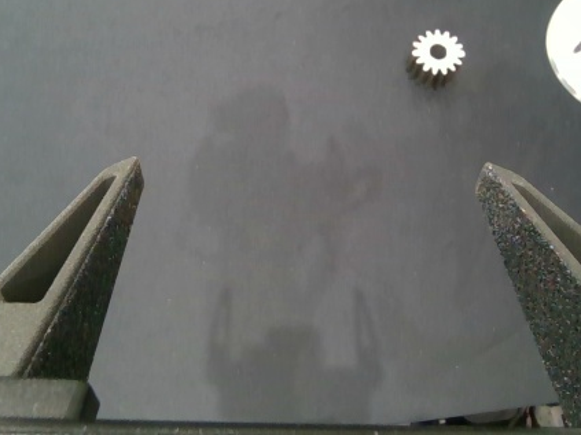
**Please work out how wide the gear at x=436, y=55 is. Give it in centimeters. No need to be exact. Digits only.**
4

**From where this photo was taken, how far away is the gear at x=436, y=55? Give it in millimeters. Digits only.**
379

